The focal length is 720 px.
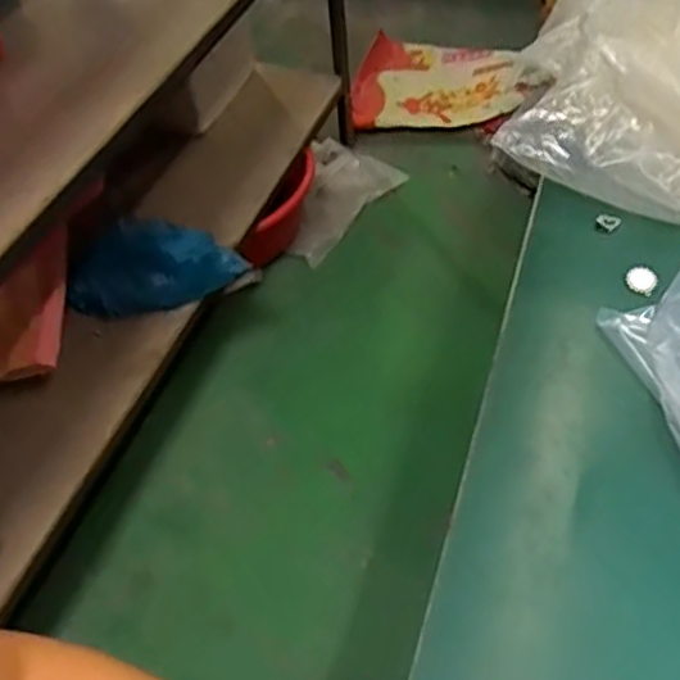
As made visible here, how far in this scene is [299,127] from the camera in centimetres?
140.8

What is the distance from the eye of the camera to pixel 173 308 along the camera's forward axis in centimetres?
118.6

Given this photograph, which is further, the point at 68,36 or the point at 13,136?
the point at 68,36

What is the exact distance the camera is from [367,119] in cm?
171.7

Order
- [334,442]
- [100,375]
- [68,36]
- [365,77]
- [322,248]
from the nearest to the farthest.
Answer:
[68,36]
[100,375]
[334,442]
[322,248]
[365,77]

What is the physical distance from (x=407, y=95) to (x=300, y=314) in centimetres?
68.9

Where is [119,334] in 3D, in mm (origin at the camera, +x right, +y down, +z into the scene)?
(-355, -9, 1166)

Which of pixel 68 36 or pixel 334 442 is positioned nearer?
pixel 68 36

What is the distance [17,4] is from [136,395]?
0.60 metres

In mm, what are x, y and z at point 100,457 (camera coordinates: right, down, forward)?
(-348, 171, 1052)

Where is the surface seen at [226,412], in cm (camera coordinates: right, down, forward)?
(-20.7, 13.2, 131.8)

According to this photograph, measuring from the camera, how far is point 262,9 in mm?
1968

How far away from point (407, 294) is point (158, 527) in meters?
0.63

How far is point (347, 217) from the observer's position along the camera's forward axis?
1.57m

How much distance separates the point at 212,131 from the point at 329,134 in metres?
0.36

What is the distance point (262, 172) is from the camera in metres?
1.34

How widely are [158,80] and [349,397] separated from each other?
63.1 centimetres

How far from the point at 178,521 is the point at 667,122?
3.114 feet

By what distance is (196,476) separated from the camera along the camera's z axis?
1.24m

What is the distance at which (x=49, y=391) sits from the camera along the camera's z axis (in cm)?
109.5

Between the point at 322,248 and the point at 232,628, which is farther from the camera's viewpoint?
the point at 322,248

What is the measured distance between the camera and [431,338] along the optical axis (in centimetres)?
135.1

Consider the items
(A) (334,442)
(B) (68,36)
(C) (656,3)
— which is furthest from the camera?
(A) (334,442)
